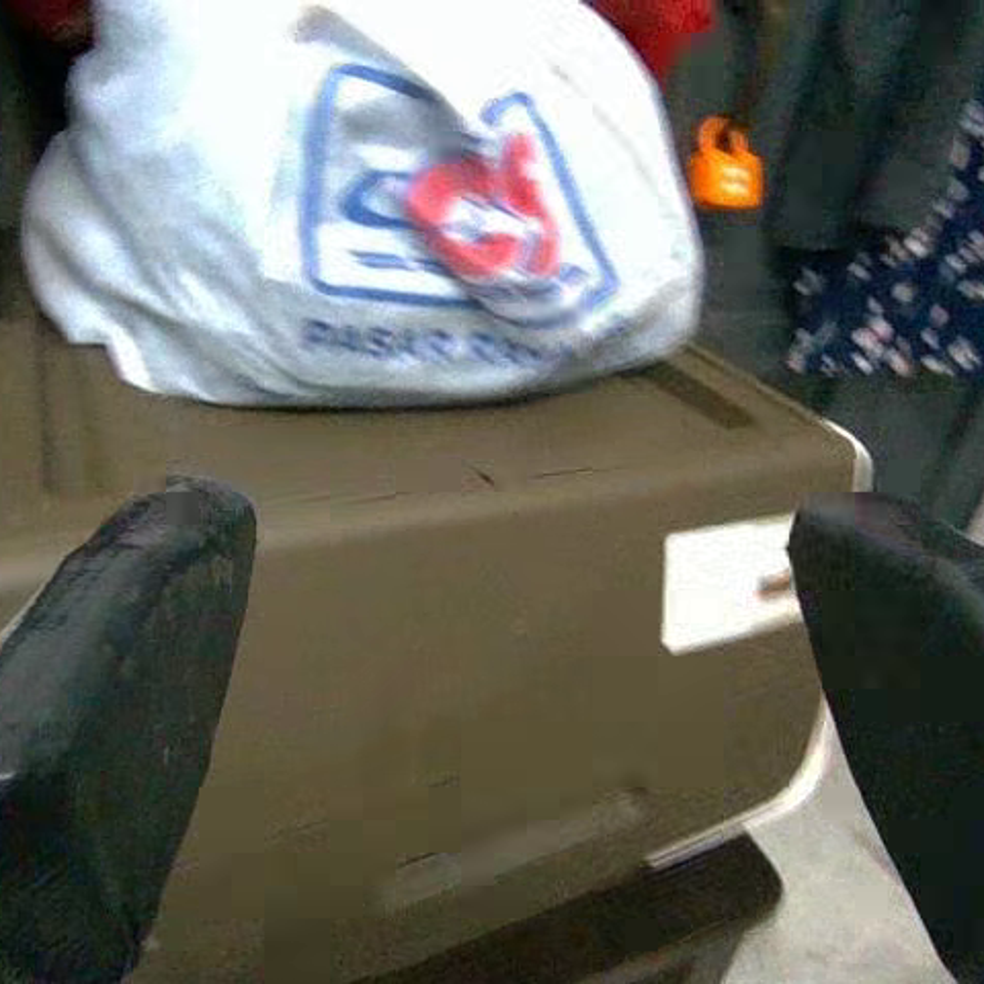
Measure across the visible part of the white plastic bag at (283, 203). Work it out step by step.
True size ≈ 34.8 cm
Edges: (25, 203), (689, 203)
Size in the image = 689 − 25 = 664 px
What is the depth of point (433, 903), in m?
0.360
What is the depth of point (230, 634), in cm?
9.2
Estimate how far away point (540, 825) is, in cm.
37.5
